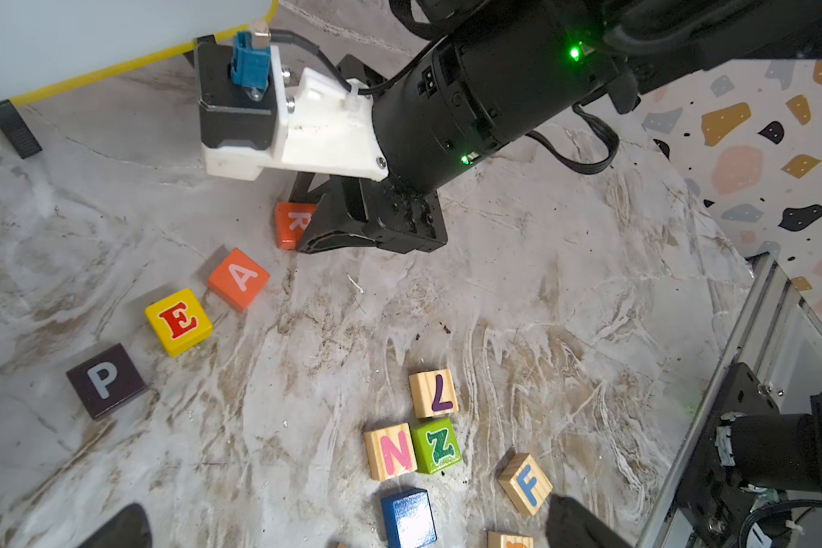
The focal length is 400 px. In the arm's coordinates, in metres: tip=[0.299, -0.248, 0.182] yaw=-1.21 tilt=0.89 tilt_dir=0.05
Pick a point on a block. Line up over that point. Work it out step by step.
Block: pixel (238, 278)
Where the gripper would land: (255, 484)
Gap right in the image ≈ -0.024 m
Gap up in the image ≈ 0.119 m
Image right, in the arm's axes = (cos(yaw), sin(yaw)) = (cos(-1.21), sin(-1.21)) = (0.353, -0.936)
Image up, in the arm's axes = (-sin(yaw), cos(yaw)) = (0.936, 0.353)
Move = gap right × image right + gap up × image up = -0.024 × (0.353, -0.936) + 0.119 × (0.936, 0.353) = (0.103, 0.064) m
New position = tip + move = (0.299, -0.248) + (0.103, 0.064) = (0.402, -0.184) m
Distance to move = √(0.103² + 0.064²) = 0.121 m
Already lined up (within 0.02 m)? 0.121 ≥ 0.02, so no
